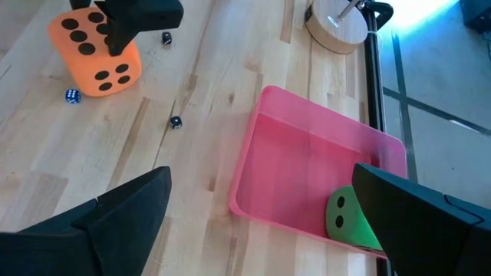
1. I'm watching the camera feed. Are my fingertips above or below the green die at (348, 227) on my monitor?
above
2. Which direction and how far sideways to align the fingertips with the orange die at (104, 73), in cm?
left by 18.5 cm
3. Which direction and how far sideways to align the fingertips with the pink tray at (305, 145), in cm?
right by 9.1 cm
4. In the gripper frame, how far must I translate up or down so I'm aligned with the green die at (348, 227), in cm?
down by 17.2 cm
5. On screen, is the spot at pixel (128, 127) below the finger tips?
no
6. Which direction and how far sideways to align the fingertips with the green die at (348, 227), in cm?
right by 12.6 cm
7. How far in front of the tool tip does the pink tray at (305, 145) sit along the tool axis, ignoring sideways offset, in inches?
approx. 11.7 in
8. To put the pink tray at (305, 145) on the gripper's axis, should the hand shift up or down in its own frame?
down
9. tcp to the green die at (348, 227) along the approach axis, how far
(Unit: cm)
approx. 17.2 cm
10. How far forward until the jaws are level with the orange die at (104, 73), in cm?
approx. 22.2 cm
